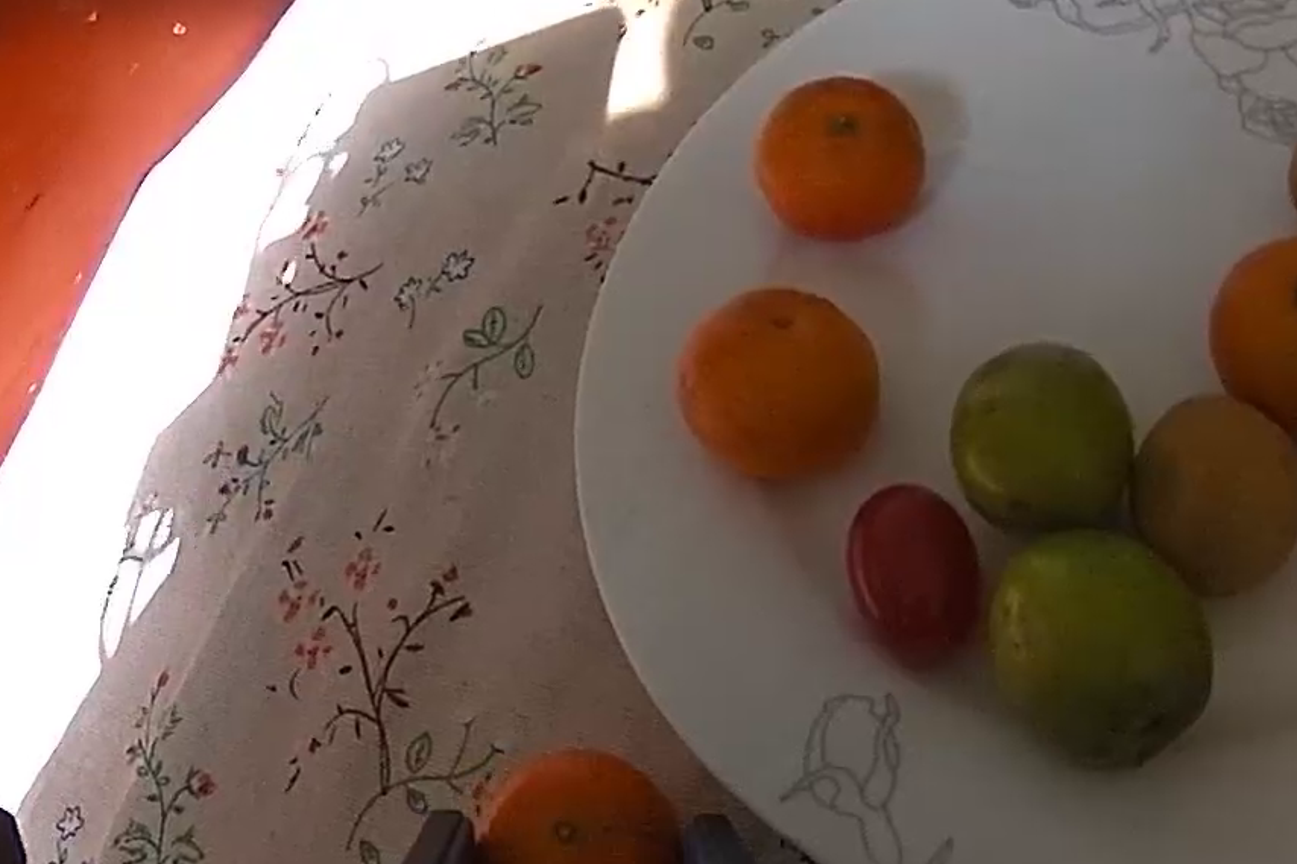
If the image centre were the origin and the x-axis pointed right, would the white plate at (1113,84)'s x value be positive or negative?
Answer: positive
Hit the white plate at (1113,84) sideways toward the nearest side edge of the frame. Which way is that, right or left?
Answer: right
